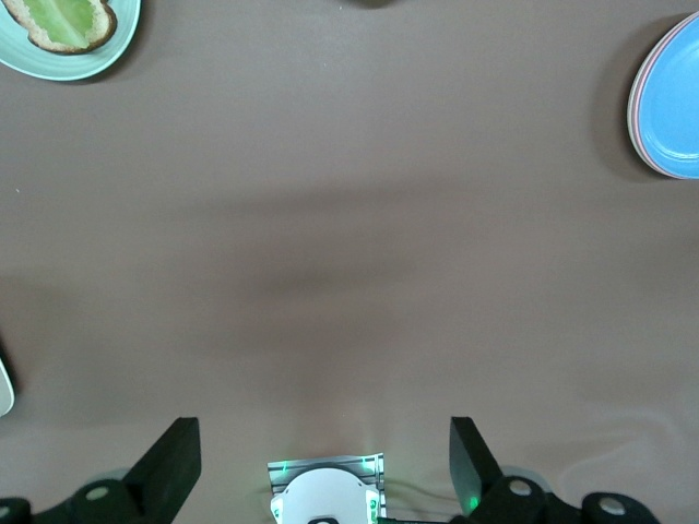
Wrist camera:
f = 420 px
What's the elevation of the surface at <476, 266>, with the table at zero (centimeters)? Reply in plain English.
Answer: Relative to the table, the height of the surface at <476, 266> is 0.0 cm.
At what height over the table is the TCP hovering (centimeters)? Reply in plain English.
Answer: The tool tip's height over the table is 41.2 cm.
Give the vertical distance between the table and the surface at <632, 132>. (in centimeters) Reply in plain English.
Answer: Relative to the table, the height of the surface at <632, 132> is 1.7 cm.
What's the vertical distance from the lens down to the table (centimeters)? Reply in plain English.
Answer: The lens's height over the table is 54.3 cm.
